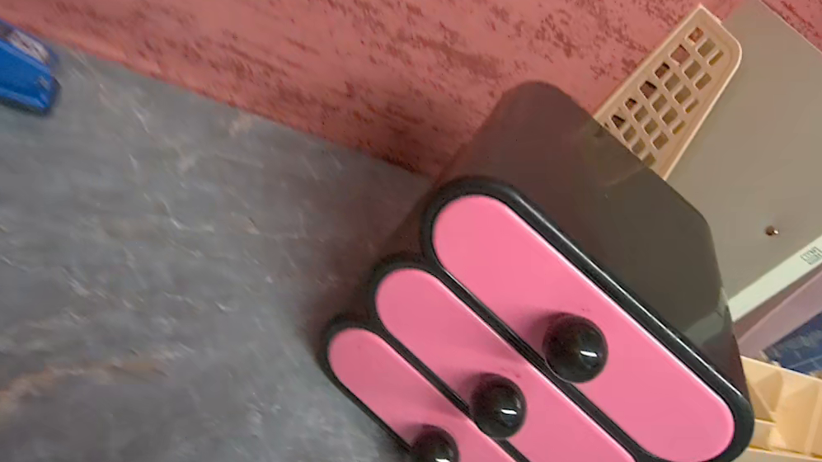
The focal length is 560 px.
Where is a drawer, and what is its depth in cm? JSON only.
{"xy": [515, 273], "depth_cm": 27.9}
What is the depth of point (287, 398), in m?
0.35
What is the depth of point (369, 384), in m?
0.36
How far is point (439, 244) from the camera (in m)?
0.29
